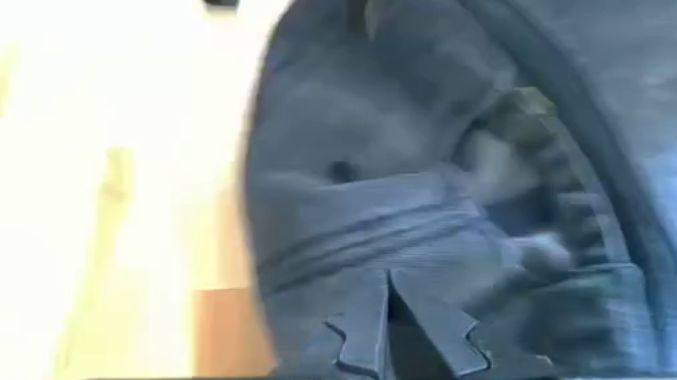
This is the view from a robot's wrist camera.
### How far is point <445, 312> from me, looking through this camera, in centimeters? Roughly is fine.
8 centimeters

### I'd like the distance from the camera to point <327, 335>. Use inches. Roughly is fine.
3 inches

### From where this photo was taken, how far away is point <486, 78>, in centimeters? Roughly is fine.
17 centimeters

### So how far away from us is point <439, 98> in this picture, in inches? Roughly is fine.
7 inches

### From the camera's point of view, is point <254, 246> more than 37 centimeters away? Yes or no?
no

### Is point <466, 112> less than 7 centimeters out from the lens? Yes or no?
no

